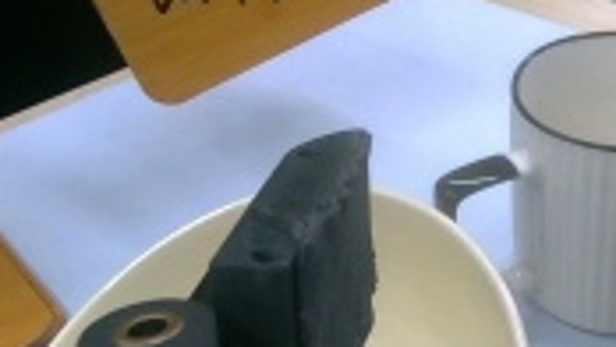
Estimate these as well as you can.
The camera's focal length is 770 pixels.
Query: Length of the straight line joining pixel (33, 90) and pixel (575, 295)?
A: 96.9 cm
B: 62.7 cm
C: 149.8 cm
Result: A
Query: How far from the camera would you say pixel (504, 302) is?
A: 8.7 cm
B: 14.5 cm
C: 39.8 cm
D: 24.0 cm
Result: B
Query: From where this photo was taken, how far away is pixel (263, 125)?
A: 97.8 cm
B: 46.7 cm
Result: B
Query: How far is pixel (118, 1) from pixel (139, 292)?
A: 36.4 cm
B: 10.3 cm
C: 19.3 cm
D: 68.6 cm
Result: C
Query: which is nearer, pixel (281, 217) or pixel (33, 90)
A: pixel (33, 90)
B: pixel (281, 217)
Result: B
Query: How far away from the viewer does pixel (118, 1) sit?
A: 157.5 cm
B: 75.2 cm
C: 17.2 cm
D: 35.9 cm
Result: D
